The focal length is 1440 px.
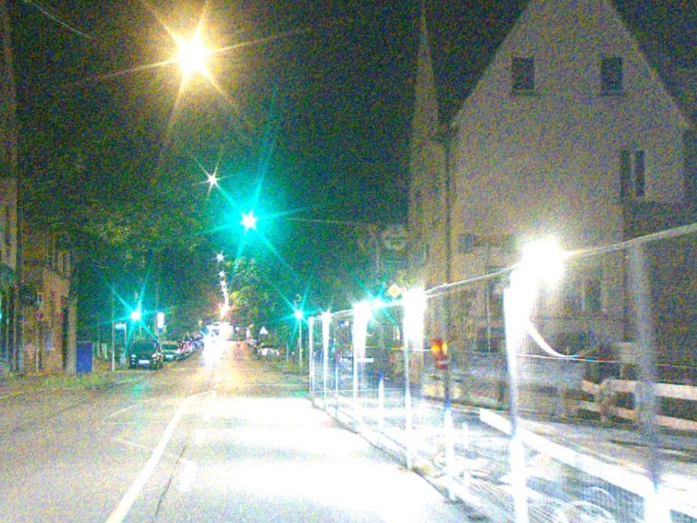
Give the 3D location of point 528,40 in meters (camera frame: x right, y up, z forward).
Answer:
(5.34, 6.27, 43.84)

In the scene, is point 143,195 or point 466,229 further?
point 143,195

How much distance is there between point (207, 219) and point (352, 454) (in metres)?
28.8

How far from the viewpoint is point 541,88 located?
43.8m

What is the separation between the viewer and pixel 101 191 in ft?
153

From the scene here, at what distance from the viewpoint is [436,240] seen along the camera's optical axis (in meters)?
48.2

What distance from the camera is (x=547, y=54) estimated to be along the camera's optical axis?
43871 millimetres

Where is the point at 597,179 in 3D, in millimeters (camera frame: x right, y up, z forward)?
(7387, 2293, 43708)

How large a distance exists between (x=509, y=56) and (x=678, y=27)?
8.11m

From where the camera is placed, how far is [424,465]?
17.9 m

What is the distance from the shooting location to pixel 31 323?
216 feet

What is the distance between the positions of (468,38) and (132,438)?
93.5 feet

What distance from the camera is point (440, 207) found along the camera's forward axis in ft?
160

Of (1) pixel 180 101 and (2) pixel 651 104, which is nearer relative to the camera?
(2) pixel 651 104

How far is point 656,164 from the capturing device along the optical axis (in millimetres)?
43867

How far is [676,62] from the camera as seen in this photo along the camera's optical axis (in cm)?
4559

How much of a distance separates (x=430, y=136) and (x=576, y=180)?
7360 millimetres

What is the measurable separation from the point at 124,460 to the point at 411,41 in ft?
118

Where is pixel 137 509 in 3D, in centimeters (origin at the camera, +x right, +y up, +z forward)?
(-192, -215, 1298)

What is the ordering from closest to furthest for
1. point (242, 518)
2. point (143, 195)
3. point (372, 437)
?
point (242, 518) → point (372, 437) → point (143, 195)

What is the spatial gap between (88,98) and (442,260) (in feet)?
41.8

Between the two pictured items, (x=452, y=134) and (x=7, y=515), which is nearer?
(x=7, y=515)

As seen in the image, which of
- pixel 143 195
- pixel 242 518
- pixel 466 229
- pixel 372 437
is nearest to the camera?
pixel 242 518
